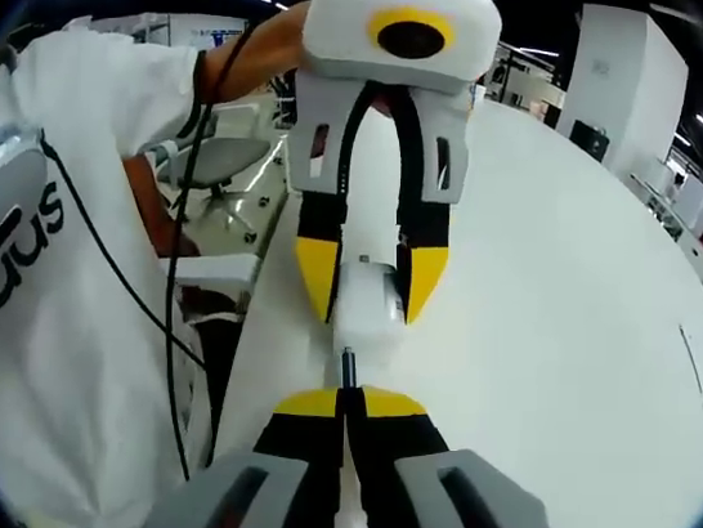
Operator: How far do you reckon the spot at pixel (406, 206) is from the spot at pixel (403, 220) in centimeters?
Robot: 0.8 cm
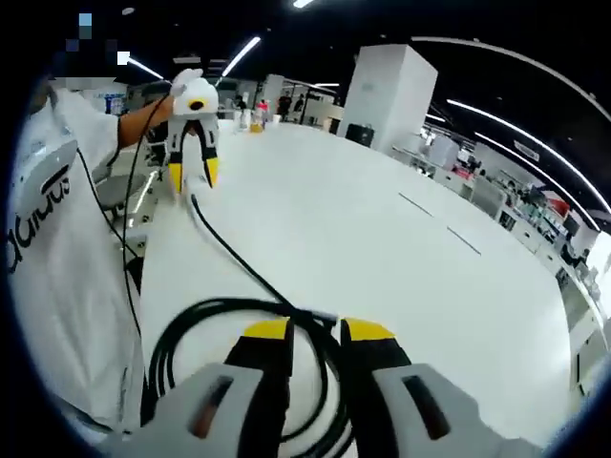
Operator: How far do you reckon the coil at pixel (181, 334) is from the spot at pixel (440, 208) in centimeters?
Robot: 68.8 cm
